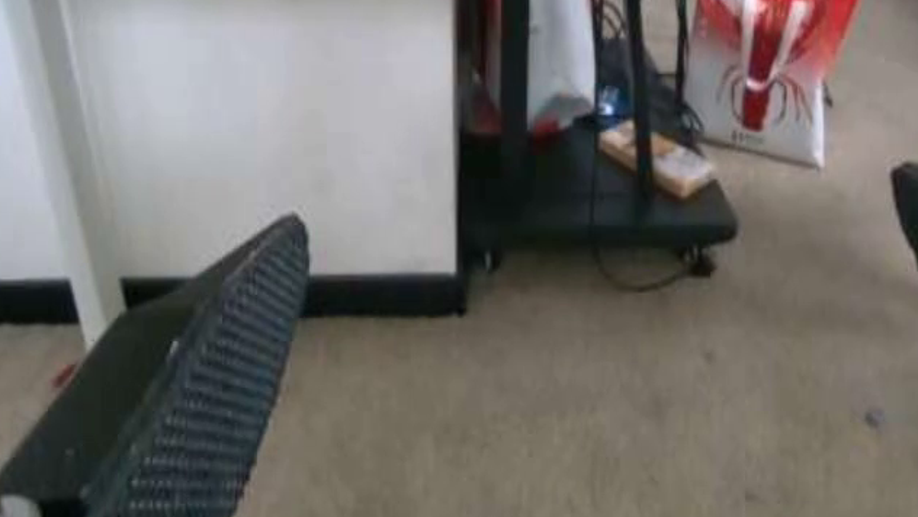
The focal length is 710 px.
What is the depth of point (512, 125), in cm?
101.4
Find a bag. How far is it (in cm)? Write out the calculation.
Position in the image: (776, 7)
Edge pixels: (691, 32), (832, 61)
Apparent span = sqrt((832 - 691)^2 + (61 - 32)^2) = 144 px
Actual span ≈ 25.9 cm
Depth = focal length * actual span / apparent span = 710 * 25.9 / 144 = 127.7 cm
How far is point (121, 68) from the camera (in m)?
0.819
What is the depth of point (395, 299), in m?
0.951
